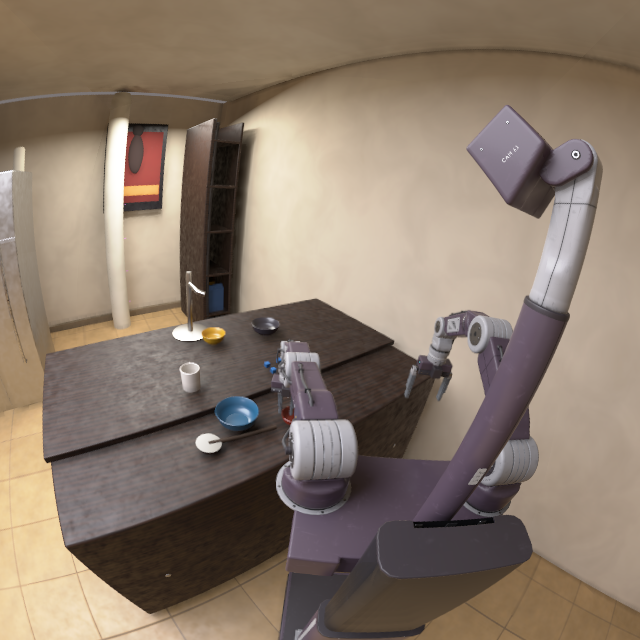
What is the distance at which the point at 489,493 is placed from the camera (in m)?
0.471

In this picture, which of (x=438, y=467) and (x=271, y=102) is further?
(x=271, y=102)

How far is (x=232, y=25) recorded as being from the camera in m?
1.164

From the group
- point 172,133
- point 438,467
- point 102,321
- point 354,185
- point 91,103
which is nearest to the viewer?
point 438,467

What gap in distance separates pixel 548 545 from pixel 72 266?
4962 millimetres

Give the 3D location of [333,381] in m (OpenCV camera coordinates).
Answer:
(0.063, 0.286, 1.422)

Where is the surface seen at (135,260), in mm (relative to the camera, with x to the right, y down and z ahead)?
(-2238, -722, 3263)

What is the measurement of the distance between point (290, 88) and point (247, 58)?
0.573m

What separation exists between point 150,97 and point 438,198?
3311 millimetres

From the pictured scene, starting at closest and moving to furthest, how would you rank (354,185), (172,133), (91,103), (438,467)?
1. (438,467)
2. (354,185)
3. (91,103)
4. (172,133)

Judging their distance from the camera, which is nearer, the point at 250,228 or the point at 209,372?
the point at 209,372

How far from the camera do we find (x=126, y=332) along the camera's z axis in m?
3.085

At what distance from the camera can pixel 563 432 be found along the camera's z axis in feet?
3.836

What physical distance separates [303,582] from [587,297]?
1.777m

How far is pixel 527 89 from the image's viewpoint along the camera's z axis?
96.5 cm

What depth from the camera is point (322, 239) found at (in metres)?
2.263

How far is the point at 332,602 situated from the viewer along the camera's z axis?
43.9cm

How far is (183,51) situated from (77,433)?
2.397 m

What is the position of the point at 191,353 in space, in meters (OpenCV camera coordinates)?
(-0.619, 0.161, 1.402)

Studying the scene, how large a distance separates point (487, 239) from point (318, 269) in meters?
1.310

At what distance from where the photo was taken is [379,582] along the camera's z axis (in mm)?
274

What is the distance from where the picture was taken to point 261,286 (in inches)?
119.76

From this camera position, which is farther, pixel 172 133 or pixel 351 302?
pixel 172 133
